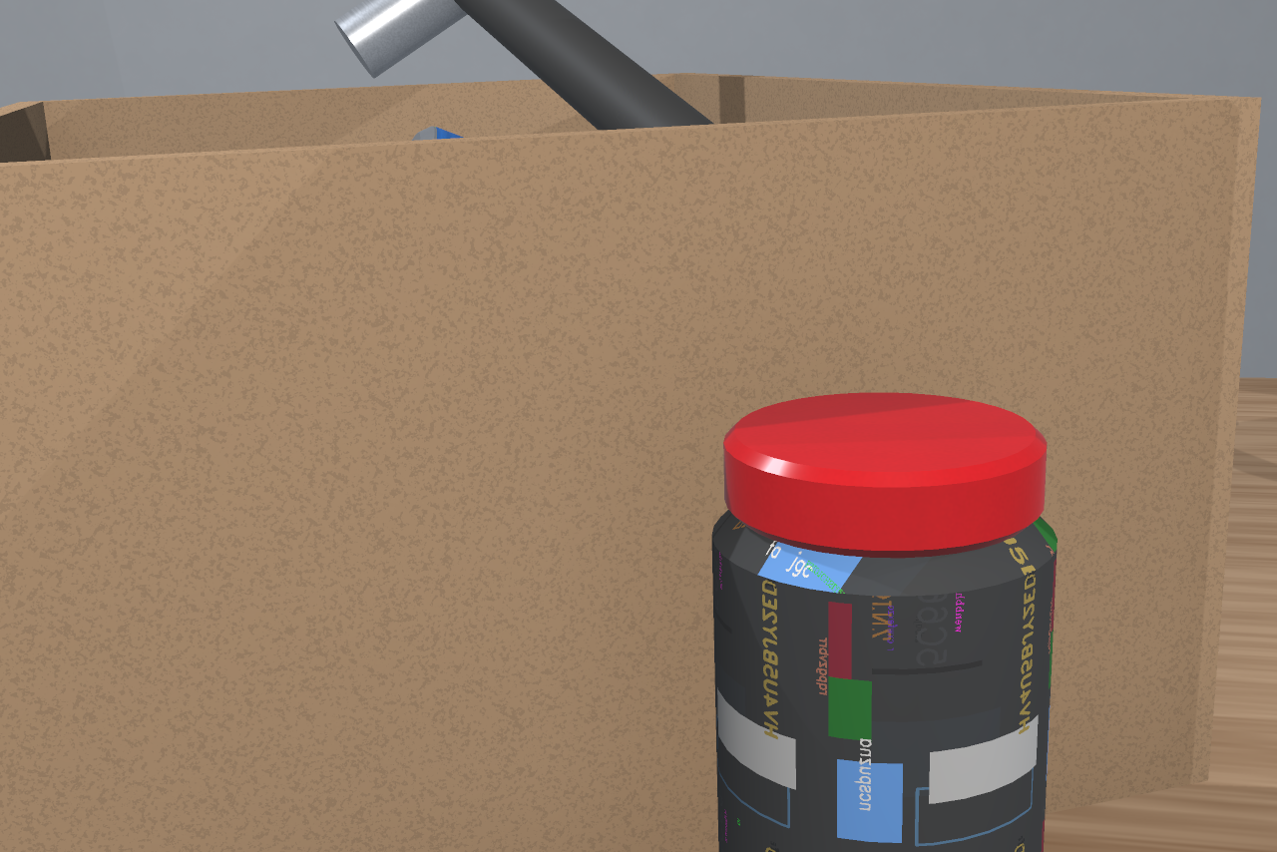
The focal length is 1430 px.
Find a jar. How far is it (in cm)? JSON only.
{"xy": [883, 628], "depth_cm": 23.7}
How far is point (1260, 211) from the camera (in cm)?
305.3
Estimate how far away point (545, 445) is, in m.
0.29
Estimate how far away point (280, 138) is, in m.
0.64
